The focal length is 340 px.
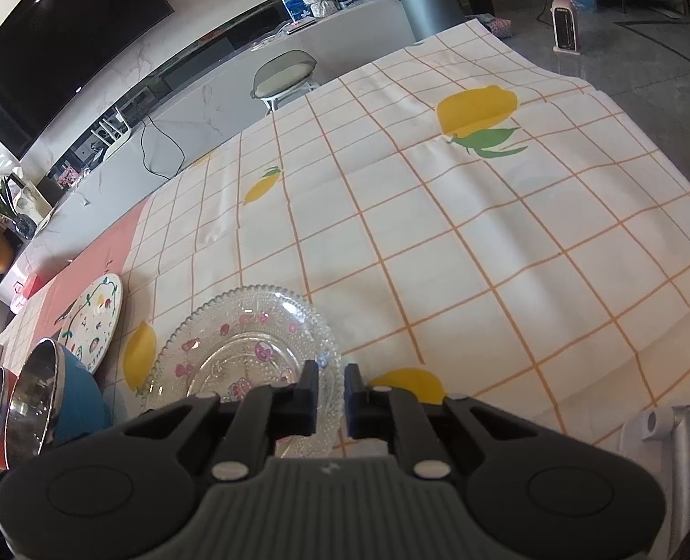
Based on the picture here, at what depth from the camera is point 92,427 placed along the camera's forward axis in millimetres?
185

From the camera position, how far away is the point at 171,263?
0.301 metres

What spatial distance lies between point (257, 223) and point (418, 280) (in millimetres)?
151

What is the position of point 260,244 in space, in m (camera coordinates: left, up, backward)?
(0.065, 0.028, -0.262)

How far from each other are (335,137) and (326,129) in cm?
2.6

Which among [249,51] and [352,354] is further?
[249,51]

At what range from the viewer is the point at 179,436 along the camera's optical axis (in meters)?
0.062

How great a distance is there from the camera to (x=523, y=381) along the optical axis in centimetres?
13.8

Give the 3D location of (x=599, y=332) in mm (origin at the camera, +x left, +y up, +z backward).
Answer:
(-124, -25, -133)

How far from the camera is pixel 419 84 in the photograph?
31.9cm

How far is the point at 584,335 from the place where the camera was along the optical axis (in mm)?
136

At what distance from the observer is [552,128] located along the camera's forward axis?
8.54 inches

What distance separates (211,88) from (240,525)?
63.53 inches

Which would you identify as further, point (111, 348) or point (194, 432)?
point (111, 348)

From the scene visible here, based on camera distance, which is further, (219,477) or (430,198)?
(430,198)

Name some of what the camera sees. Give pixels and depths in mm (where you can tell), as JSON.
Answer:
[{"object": "clear glass plate", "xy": [249, 343]}, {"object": "checked tablecloth", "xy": [475, 237], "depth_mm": 192}, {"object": "white painted plate", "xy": [93, 323], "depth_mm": 301}]

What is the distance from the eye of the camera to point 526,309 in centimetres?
15.7

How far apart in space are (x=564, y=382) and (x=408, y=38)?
1.655 meters
